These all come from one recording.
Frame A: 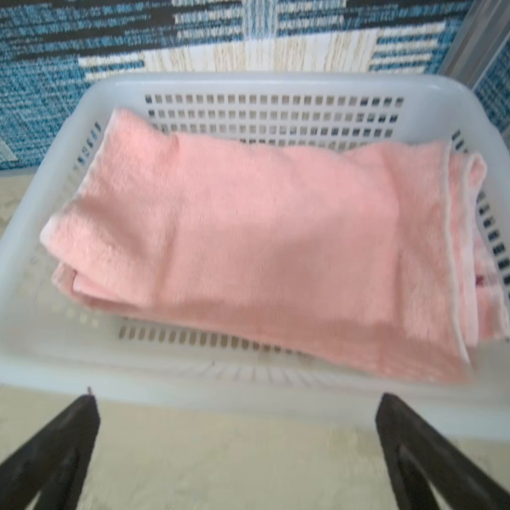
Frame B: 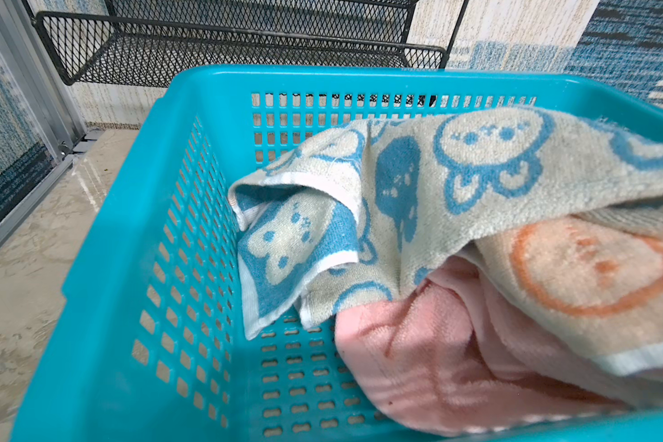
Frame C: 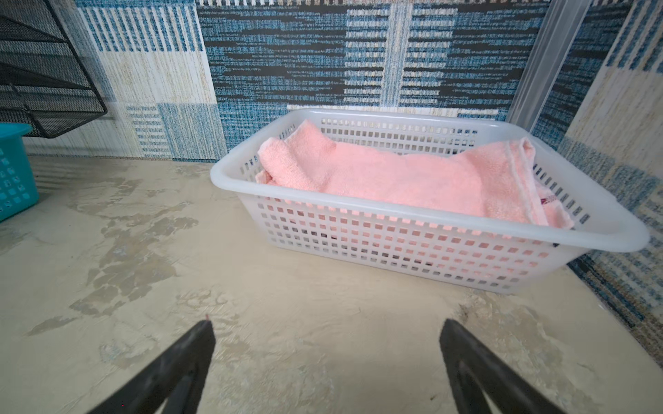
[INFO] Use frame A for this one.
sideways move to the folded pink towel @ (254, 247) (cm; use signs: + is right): +1.7
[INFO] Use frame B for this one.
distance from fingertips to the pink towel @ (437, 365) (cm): 10.2
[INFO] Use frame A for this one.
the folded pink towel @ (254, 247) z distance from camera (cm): 26.3
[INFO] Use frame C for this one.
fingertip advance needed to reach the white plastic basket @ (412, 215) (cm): 8.9
